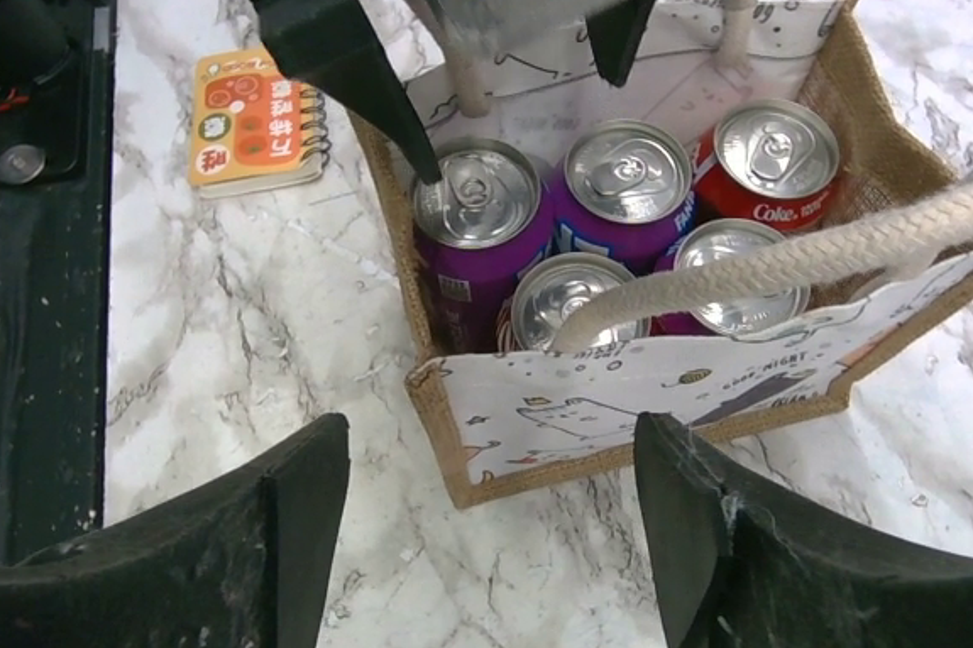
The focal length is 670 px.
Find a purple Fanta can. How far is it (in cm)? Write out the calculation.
Location: (623, 197)
Edge pixels: (556, 174), (694, 215)
Apparent size = √((694 - 556)² + (215 - 174)²) = 144 px
Physical size ≈ 6.2 cm
Depth = focal length × physical size / apparent size = 670 × 6.2 / 144 = 28.8 cm
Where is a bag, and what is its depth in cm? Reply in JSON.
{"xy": [522, 420], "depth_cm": 25.8}
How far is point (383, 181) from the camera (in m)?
0.249
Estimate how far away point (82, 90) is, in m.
0.444
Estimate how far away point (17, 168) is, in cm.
41.9
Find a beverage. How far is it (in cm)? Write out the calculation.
Location: (769, 158)
Edge pixels: (697, 152), (835, 174)
Apparent size = √((835 - 697)² + (174 - 152)²) = 140 px
Physical size ≈ 5.9 cm
Depth = focal length × physical size / apparent size = 670 × 5.9 / 140 = 28.2 cm
